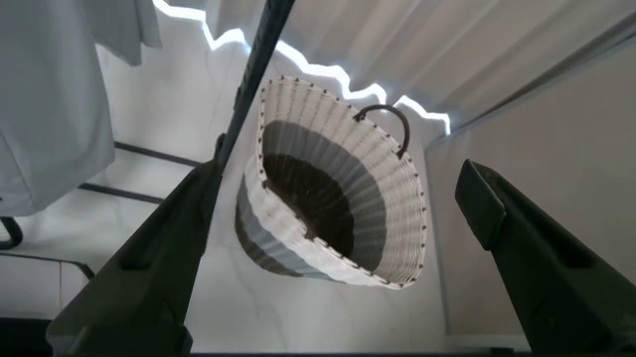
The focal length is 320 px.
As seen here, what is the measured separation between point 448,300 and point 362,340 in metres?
0.41

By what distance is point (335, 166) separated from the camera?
3.174 feet

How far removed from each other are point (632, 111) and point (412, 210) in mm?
685

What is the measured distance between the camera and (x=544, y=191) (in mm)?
1017

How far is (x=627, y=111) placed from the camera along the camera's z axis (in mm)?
871

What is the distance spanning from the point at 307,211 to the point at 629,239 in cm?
86.8

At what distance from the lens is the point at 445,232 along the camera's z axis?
132.6 cm

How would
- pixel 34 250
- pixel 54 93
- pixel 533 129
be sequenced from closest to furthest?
pixel 54 93 < pixel 34 250 < pixel 533 129

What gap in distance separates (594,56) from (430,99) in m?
0.65

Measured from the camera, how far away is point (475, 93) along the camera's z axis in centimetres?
149.7

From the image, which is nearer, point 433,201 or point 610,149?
point 610,149

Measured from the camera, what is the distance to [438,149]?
148.3 centimetres

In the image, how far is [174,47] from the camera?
3.792 ft

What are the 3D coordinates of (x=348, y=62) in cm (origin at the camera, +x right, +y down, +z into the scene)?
(14.2, -50.4, 142.2)

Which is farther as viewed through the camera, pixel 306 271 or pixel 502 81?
pixel 502 81

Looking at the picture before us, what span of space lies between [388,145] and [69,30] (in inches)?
25.20

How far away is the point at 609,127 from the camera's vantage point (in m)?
0.90

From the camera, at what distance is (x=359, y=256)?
3.000ft

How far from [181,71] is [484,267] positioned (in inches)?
50.75

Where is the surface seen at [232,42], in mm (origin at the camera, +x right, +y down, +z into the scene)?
(-335, -534, 1269)

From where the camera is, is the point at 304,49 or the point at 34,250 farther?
the point at 304,49

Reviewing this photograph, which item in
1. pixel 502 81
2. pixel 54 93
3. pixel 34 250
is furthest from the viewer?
pixel 502 81

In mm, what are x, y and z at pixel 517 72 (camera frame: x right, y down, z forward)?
(828, -426, 1307)
